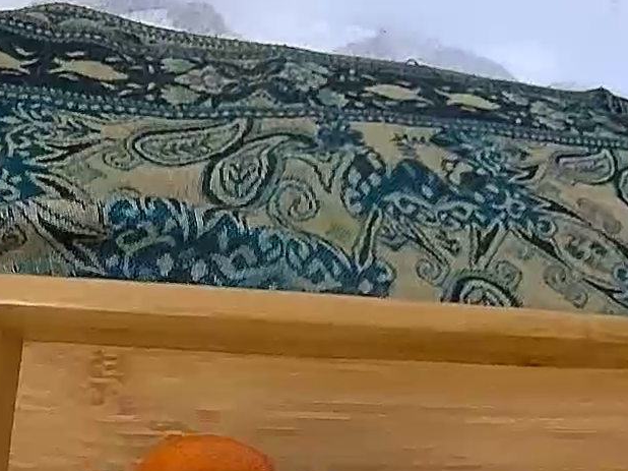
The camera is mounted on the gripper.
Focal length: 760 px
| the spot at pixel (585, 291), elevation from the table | 0 millimeters. |
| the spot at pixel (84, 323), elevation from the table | 17 millimeters. |
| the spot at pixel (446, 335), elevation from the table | 20 millimeters. |
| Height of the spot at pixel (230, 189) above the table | 0 millimeters. |
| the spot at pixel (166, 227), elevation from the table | 16 millimeters. |
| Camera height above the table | 172 millimeters. |
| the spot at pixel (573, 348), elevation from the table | 18 millimeters. |
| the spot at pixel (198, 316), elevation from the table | 21 millimeters. |
